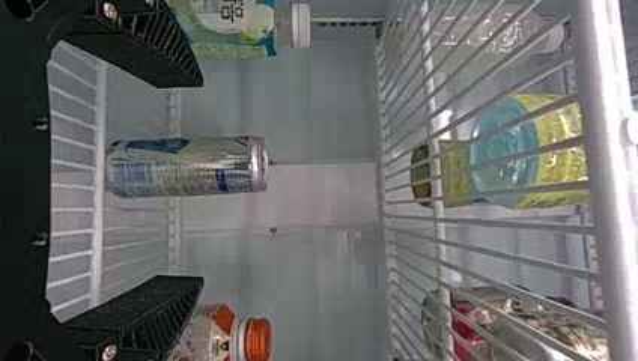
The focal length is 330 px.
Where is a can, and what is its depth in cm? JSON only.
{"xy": [188, 167], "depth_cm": 27.4}
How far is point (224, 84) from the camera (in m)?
0.458
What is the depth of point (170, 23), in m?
0.145
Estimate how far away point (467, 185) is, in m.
0.280
